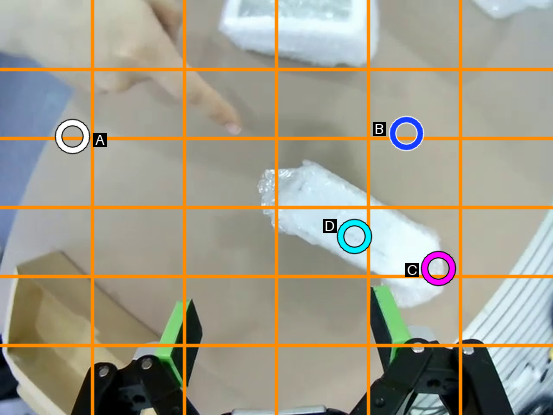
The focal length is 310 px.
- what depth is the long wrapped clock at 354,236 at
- 255 mm
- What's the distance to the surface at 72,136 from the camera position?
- 342 mm
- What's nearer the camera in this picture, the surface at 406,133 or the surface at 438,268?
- the surface at 438,268
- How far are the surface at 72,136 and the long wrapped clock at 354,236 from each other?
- 365 mm
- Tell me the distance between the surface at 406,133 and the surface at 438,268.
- 150 mm
